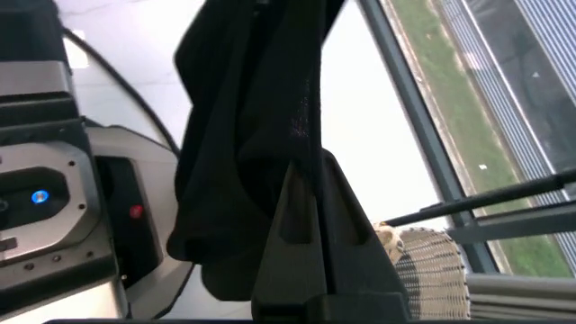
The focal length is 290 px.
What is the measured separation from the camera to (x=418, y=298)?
2.676 ft

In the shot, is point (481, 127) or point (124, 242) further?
point (481, 127)

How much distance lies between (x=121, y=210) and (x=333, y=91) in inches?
40.46

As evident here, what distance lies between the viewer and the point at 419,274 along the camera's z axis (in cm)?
82.4

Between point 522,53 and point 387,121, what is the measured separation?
56.9 centimetres

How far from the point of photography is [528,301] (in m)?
0.981

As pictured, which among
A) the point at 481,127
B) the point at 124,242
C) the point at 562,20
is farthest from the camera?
the point at 481,127

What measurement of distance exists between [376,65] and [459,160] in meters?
0.641

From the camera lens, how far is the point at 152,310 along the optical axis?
616mm

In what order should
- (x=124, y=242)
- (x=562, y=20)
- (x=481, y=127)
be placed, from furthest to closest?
(x=481, y=127), (x=562, y=20), (x=124, y=242)

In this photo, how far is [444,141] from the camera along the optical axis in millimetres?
1382

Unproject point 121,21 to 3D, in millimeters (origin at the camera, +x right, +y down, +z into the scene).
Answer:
(-604, -519, 1052)

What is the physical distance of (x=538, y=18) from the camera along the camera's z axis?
1.027 meters

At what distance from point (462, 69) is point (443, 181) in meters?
0.510

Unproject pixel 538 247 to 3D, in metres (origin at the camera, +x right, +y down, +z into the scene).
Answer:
(0.972, 0.324, 1.108)

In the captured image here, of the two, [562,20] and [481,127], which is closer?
[562,20]

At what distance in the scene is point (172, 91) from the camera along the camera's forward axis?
105.2cm

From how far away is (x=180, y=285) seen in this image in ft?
2.141

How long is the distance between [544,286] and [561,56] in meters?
0.780

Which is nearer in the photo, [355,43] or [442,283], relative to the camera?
[442,283]

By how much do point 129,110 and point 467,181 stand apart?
142.6 cm

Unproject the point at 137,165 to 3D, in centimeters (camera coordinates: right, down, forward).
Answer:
(-37.1, 0.5, 72.0)

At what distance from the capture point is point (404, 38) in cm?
148.9
